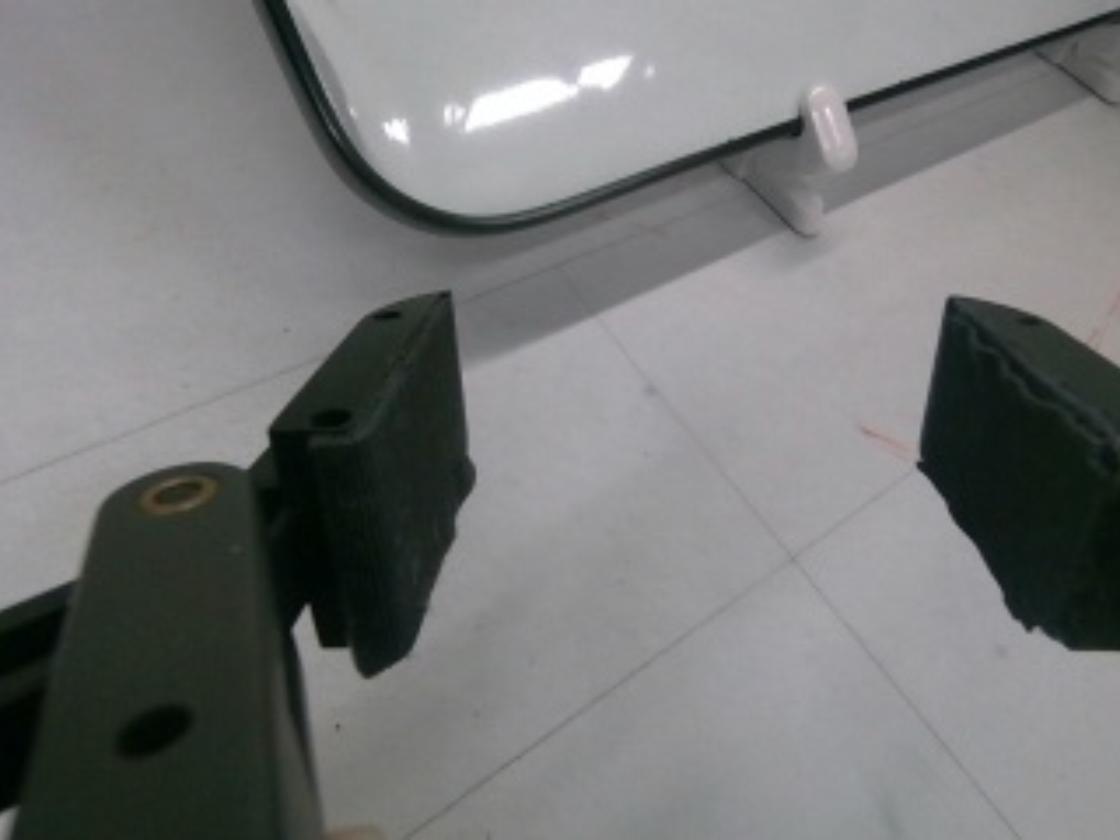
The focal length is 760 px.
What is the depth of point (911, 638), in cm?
15.6
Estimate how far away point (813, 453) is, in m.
0.18
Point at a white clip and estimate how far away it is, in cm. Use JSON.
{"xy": [782, 166], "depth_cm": 20.5}
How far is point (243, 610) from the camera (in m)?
0.06
